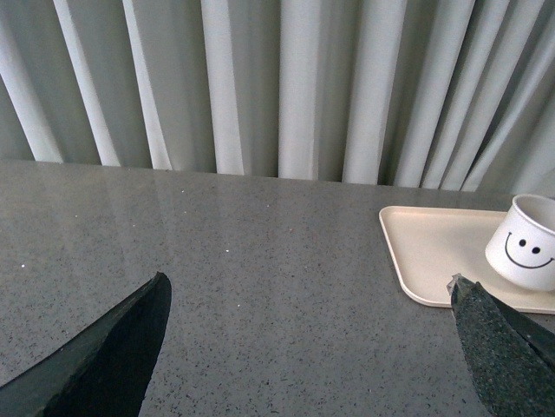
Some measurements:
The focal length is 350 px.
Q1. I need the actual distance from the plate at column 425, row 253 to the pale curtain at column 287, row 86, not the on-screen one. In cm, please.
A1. 35.7

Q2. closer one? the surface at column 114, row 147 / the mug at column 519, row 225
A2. mug at column 519, row 225

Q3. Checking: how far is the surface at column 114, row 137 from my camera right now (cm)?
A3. 69.3

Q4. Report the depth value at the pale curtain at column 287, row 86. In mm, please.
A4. 604

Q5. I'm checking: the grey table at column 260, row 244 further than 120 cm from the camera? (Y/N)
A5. N

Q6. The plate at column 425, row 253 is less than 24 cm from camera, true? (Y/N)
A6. N

